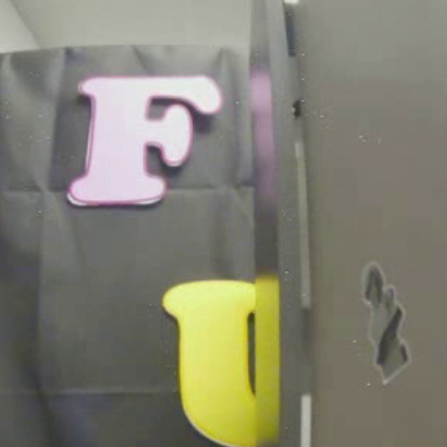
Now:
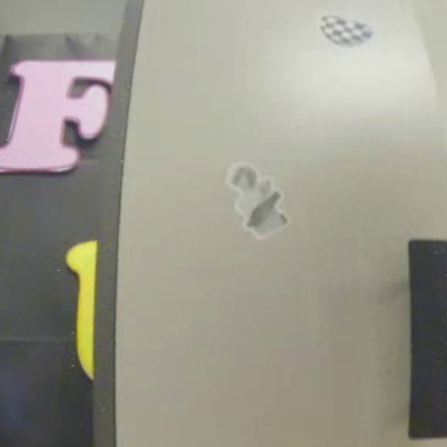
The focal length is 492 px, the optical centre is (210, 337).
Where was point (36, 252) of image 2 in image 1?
[129, 294]
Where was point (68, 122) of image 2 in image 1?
[150, 148]
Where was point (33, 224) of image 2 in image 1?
[122, 263]
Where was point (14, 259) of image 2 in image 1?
[106, 303]
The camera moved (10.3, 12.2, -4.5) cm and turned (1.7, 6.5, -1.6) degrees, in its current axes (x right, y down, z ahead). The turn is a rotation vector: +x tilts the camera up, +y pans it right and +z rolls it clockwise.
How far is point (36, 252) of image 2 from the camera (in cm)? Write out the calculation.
In image 1: (129, 294)
Lens distortion: too large to triangulate
Depth ≈ 89.9 cm
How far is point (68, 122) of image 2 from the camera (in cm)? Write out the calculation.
In image 1: (150, 148)
Lens distortion: too large to triangulate
Depth ≈ 95.8 cm
